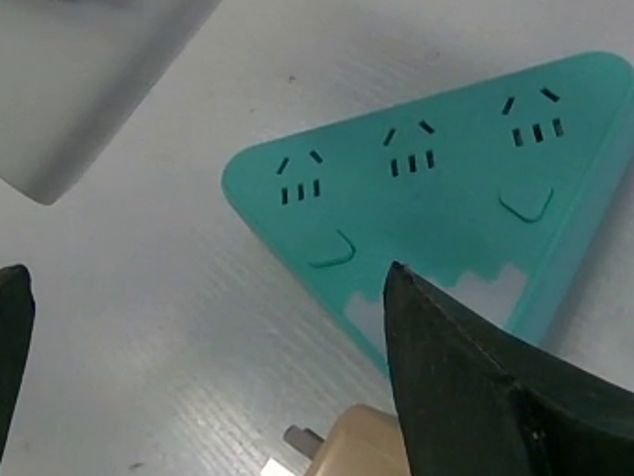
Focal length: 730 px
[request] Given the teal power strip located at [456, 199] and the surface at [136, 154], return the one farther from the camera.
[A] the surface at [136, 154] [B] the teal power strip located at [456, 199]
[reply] [A] the surface at [136, 154]
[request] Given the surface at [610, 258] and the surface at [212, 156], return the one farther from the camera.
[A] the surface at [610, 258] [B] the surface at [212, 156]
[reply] [B] the surface at [212, 156]
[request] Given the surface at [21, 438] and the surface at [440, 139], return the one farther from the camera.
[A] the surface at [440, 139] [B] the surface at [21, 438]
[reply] [B] the surface at [21, 438]
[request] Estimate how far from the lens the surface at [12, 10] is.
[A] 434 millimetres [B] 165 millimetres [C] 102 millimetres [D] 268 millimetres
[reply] [C] 102 millimetres
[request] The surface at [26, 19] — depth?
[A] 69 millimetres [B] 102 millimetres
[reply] [B] 102 millimetres
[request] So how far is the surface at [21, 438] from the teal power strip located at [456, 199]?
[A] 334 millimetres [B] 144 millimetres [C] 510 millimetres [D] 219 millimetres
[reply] [D] 219 millimetres
